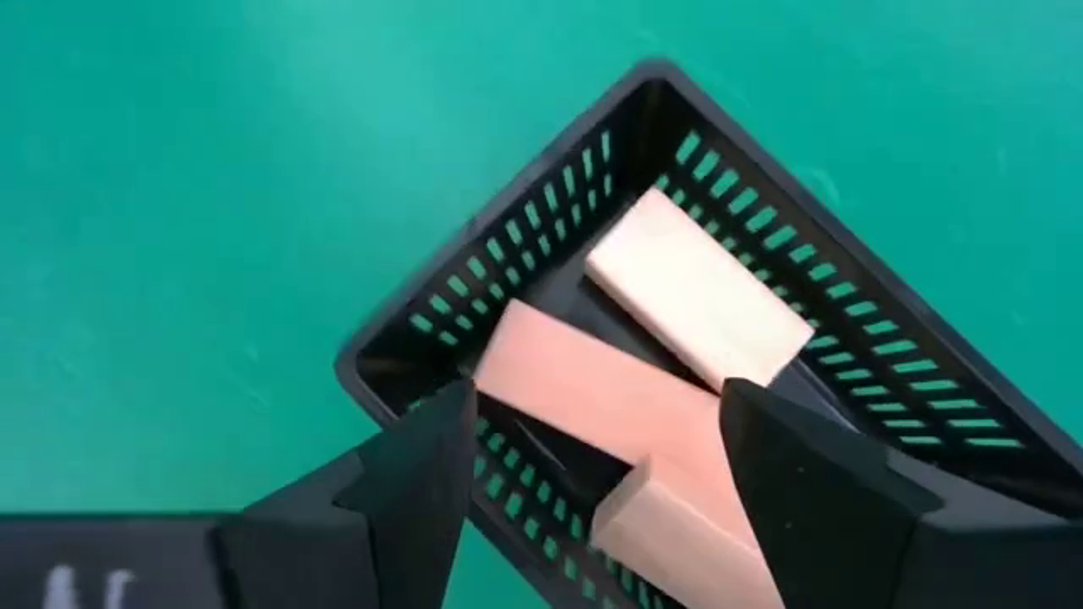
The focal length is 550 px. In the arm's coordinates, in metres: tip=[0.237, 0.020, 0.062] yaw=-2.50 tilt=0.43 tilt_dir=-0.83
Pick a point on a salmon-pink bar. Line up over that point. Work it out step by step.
Salmon-pink bar: at (584, 393)
Spot straight below the gripper: (587, 384)
Offset right in the image: about 0.000 m
Offset up in the image: about -0.002 m
Image right, in the arm's axes = (cos(yaw), sin(yaw)) = (cos(-2.50), sin(-2.50)) = (-0.801, -0.598)
Image up, in the arm's axes = (-sin(yaw), cos(yaw)) = (0.598, -0.801)
Move = offset right * image right + offset up * image up = 0.000 * (-0.801, -0.598) + (-0.002) * (0.598, -0.801) = (-0.001, 0.002) m
Goal = tip + move = (0.237, 0.020) + (-0.001, 0.002) = (0.236, 0.022) m
Distance to move = sqrt((-0.001)^2 + 0.002^2) = 0.002 m
Already lined up (within 0.02 m)? 0.002 < 0.02, so yes
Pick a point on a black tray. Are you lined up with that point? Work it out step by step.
Black tray: at (880, 389)
Spot straight below the gripper: (587, 384)
Offset right in the image: about 0.085 m
Offset up in the image: about -0.001 m
Image right, in the arm's axes = (cos(yaw), sin(yaw)) = (cos(-2.50), sin(-2.50)) = (-0.801, -0.598)
Image up, in the arm's axes = (-sin(yaw), cos(yaw)) = (0.598, -0.801)
Move = offset right * image right + offset up * image up = 0.085 * (-0.801, -0.598) + (-0.001) * (0.598, -0.801) = (-0.069, -0.050) m
Goal = tip + move = (0.237, 0.020) + (-0.069, -0.050) = (0.168, -0.030) m
Distance to move = sqrt((-0.069)^2 + (-0.050)^2) = 0.085 m
Lined up (within 0.02 m)? 0.085 >= 0.02, so no
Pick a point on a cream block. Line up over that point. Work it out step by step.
Cream block: at (694, 305)
Spot straight below the gripper: (587, 384)
Offset right in the image: about 0.030 m
Offset up in the image: about 0.022 m
Image right, in the arm's axes = (cos(yaw), sin(yaw)) = (cos(-2.50), sin(-2.50)) = (-0.801, -0.598)
Image up, in the arm's axes = (-sin(yaw), cos(yaw)) = (0.598, -0.801)
Move = offset right * image right + offset up * image up = 0.030 * (-0.801, -0.598) + 0.022 * (0.598, -0.801) = (-0.011, -0.036) m
Goal = tip + move = (0.237, 0.020) + (-0.011, -0.036) = (0.226, -0.016) m
Distance to move = sqrt((-0.011)^2 + (-0.036)^2) = 0.038 m
Already lined up (within 0.02 m)? 0.038 >= 0.02, so no
